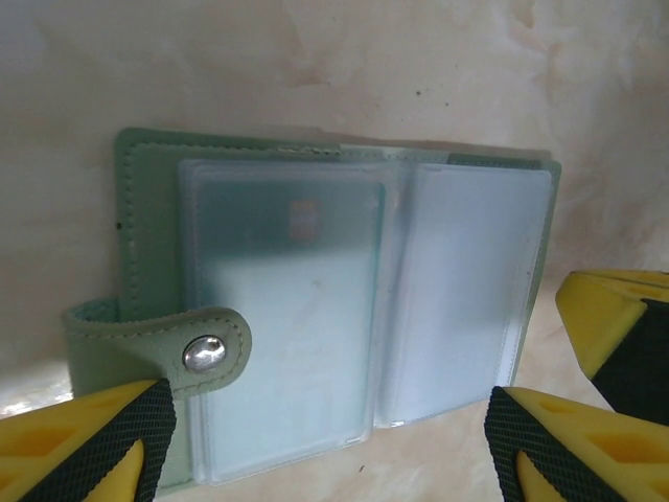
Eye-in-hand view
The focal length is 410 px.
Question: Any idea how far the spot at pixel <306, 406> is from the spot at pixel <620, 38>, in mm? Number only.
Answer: 190

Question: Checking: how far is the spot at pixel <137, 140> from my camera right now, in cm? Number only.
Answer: 9.7

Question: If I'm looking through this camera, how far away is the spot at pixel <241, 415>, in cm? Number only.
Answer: 12.5

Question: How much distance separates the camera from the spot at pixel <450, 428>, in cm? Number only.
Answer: 18.3

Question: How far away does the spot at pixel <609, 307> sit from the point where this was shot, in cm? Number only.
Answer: 14.7

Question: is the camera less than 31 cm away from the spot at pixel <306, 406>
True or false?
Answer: True.

